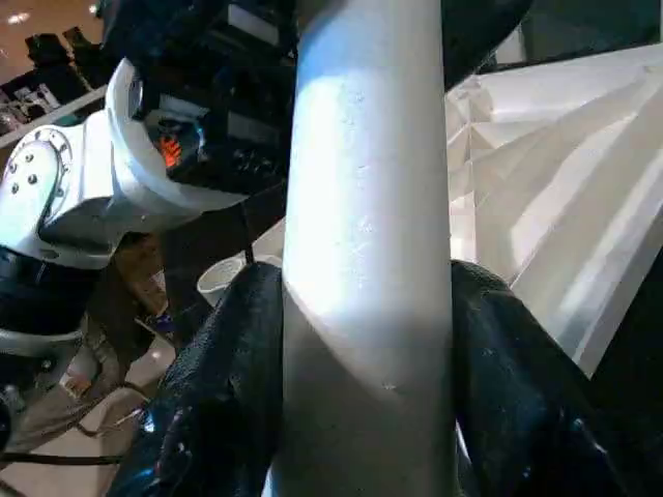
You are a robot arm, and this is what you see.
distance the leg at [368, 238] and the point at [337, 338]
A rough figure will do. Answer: 2 cm
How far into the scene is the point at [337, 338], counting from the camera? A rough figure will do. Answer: 8 cm
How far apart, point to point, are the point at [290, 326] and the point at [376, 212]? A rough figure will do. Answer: 3 cm
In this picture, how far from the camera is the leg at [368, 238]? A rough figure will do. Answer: 9 cm
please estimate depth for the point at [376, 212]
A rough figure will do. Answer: 9 cm
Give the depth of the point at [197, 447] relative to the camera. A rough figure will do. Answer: 6 cm
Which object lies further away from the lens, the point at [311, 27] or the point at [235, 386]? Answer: The point at [311, 27]
